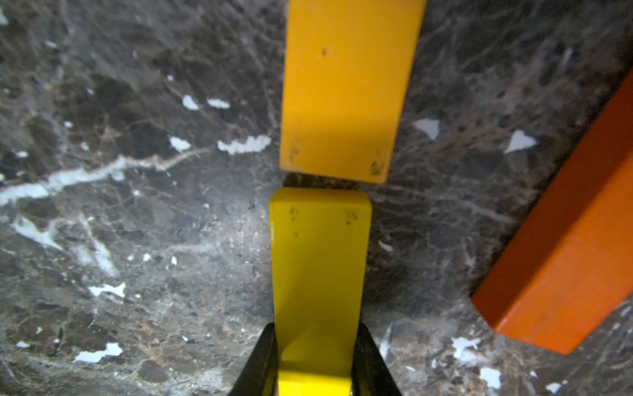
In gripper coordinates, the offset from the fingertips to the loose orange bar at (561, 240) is 7.0 cm right, 5.1 cm up and 1.0 cm back.
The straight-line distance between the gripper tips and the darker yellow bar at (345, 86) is 8.8 cm.
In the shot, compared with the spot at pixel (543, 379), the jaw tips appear higher.
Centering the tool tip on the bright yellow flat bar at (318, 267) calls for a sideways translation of 0.1 cm right.
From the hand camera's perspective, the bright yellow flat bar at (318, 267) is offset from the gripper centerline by 4.0 cm up.
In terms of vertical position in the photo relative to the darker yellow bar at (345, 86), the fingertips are further down.
